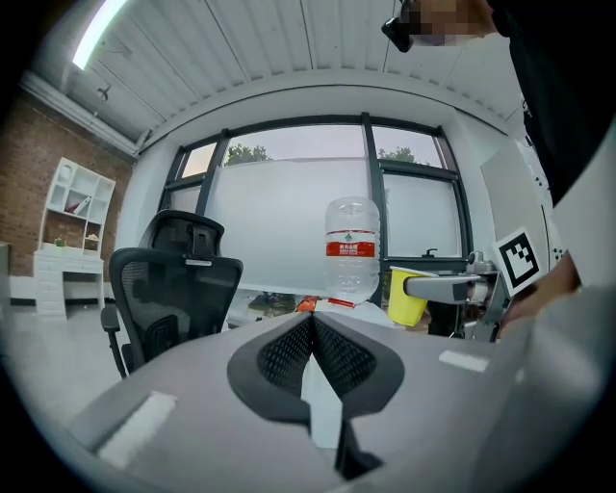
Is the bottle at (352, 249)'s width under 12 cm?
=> no
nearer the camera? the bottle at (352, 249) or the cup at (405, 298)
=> the cup
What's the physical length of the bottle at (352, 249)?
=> 40.9 cm
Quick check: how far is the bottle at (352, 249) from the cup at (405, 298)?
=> 34.1 cm
